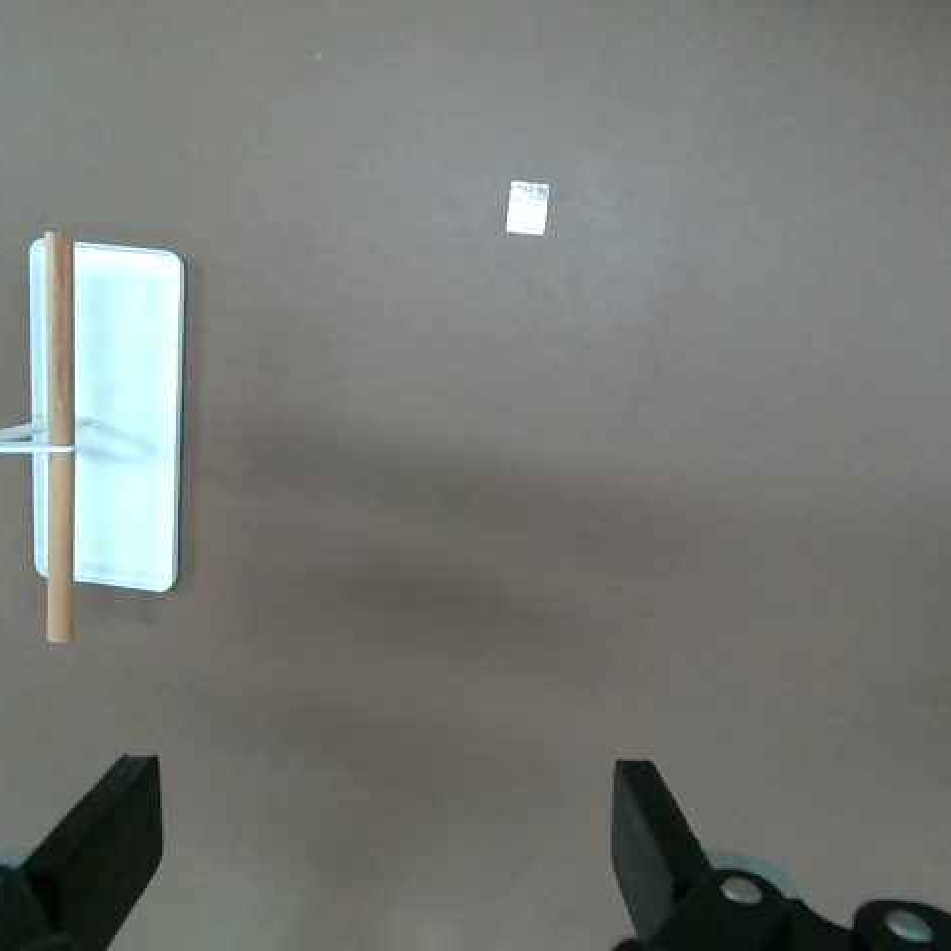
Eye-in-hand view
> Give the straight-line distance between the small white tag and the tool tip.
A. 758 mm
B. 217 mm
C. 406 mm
C
